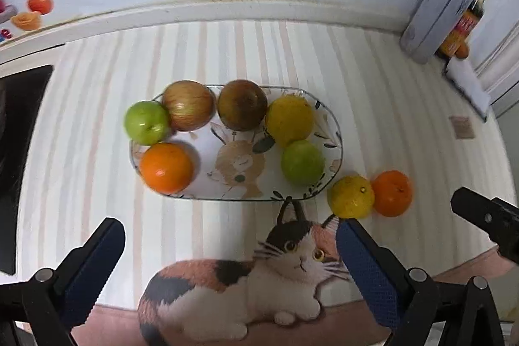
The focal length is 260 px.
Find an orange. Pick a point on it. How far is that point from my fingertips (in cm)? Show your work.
Where the fingertips would meet: at (228, 211), depth ≈ 13.1 cm
Orange: at (167, 168), depth ≈ 27.4 cm
Ahead = object depth - fingertip depth = 27.4 - 13.1 = 14.3 cm
Right of the fingertips ≈ -6.6 cm
Down from the fingertips ≈ -0.8 cm
Total distance = √(ahead² + right² + down²) = √(14.3² + (-6.6)² + (-0.8)²) = 15.8 cm
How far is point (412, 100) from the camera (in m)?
0.38
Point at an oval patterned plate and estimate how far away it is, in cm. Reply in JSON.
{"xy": [235, 164], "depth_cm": 33.2}
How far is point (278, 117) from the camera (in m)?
0.30
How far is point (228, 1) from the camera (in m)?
0.41
